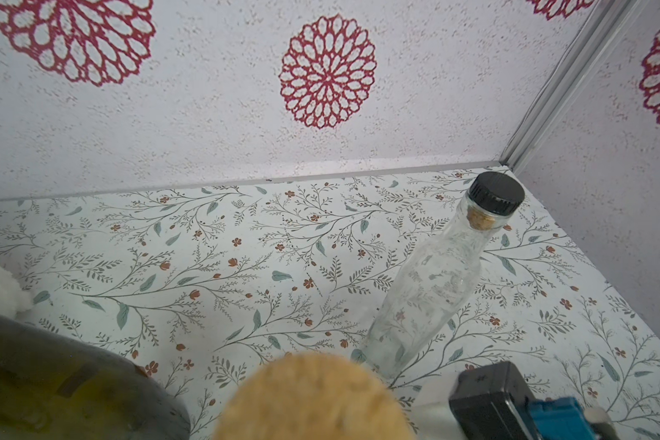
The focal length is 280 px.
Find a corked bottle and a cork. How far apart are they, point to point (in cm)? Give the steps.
Corked bottle: pixel (435, 282), depth ≈ 23.8 cm
Cork: pixel (277, 429), depth ≈ 6.3 cm
Difference across the image ≈ 11.5 cm
Depth difference = 23.8 − 6.3 = 17.5 cm
Distance = √(difference across the image² + depth difference²) = √(11.5² + 17.5²) = 20.9 cm
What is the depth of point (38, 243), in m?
0.459
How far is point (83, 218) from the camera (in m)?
0.493
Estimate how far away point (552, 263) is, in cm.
47.9
